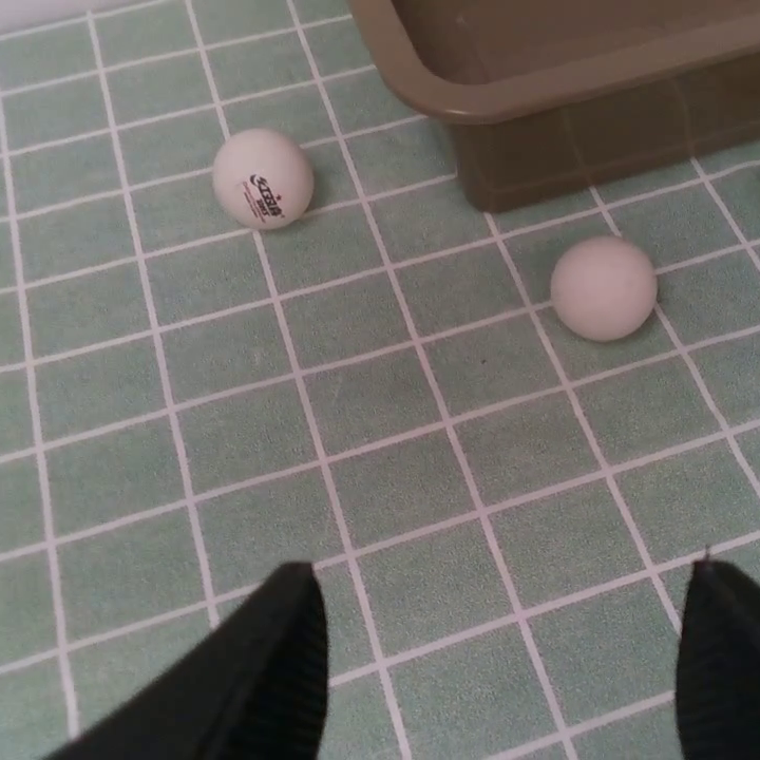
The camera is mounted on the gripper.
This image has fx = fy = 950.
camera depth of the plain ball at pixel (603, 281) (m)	0.347
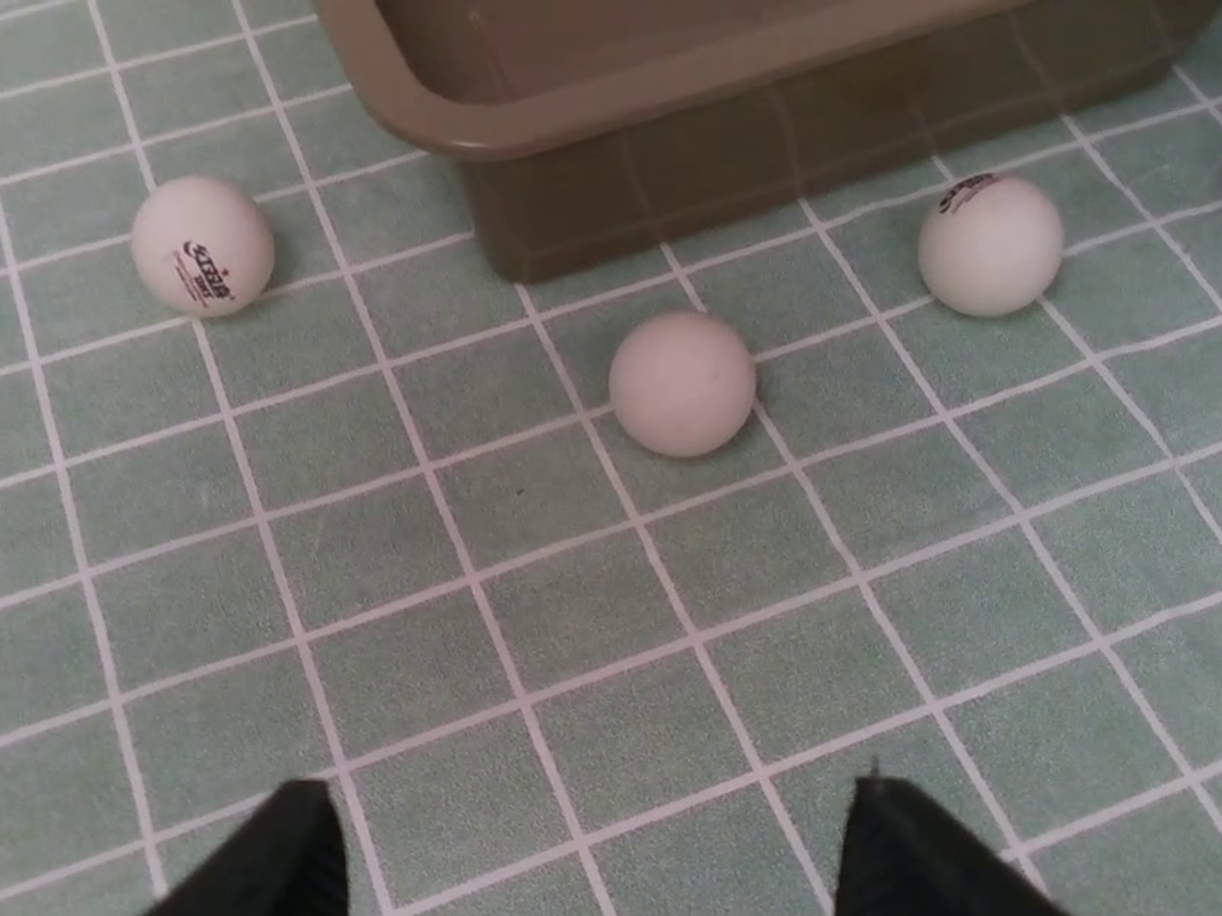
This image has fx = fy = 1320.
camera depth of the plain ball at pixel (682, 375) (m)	0.347
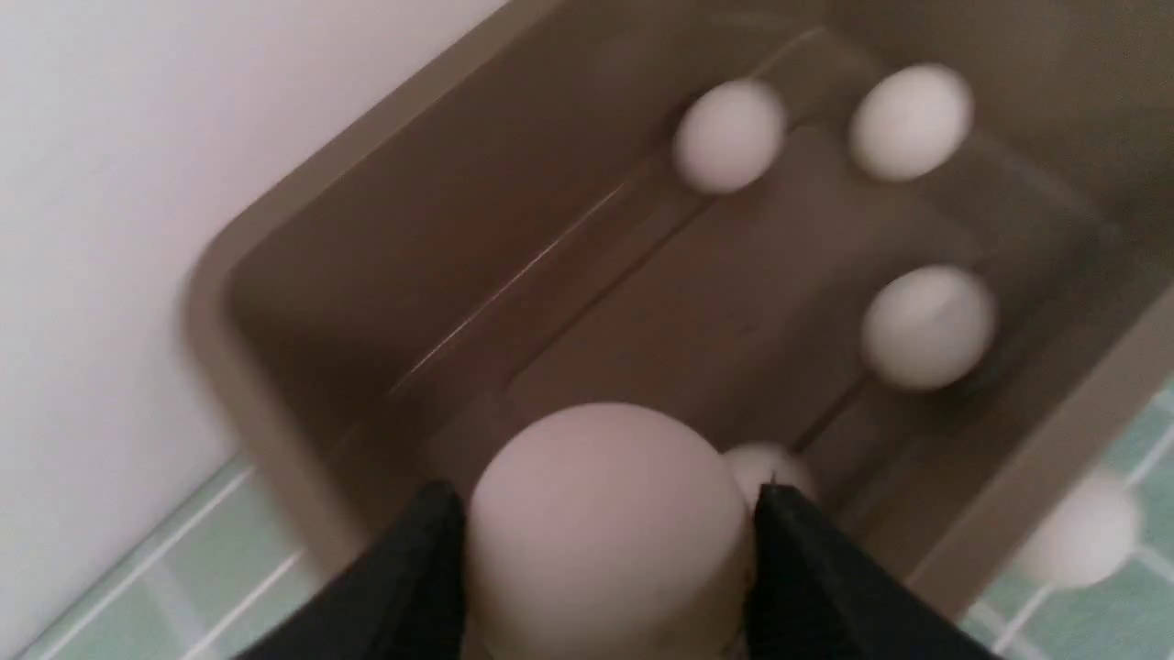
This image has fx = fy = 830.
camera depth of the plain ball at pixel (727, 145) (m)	0.333
